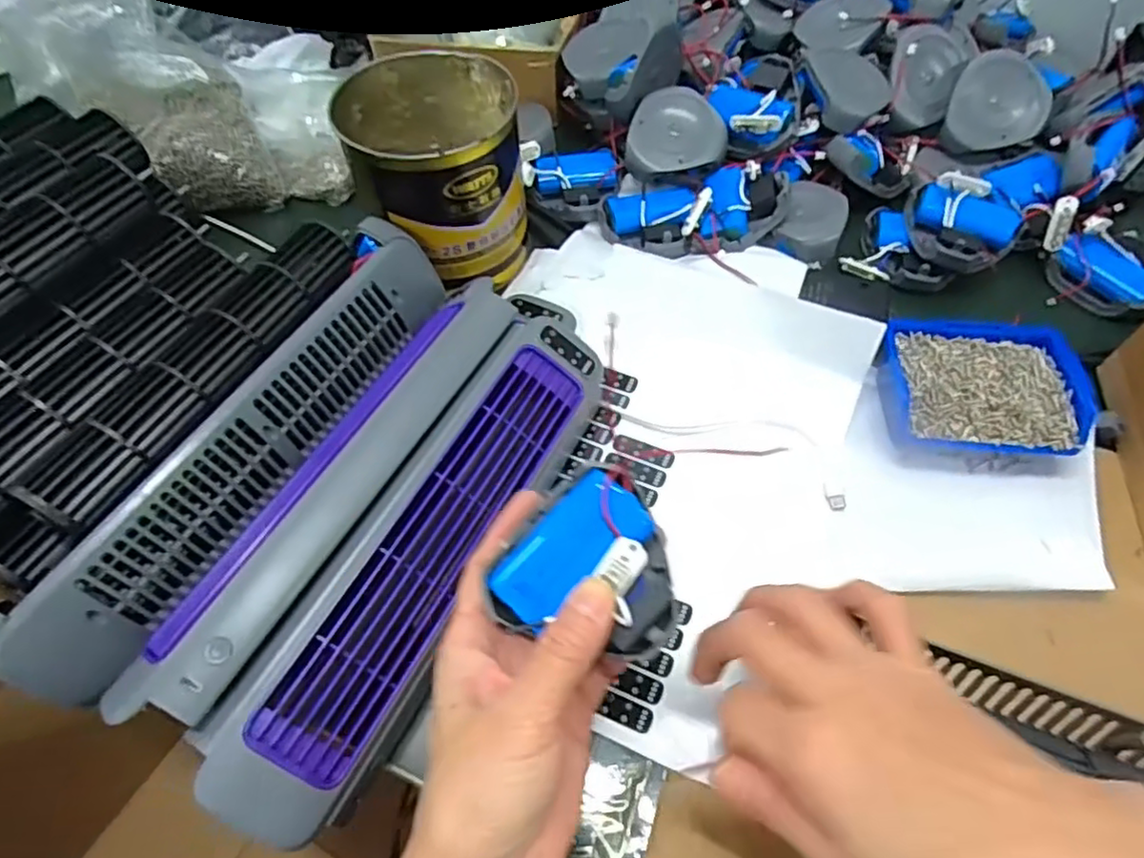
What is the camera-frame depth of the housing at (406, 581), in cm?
35.6
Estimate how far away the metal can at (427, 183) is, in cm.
46.9
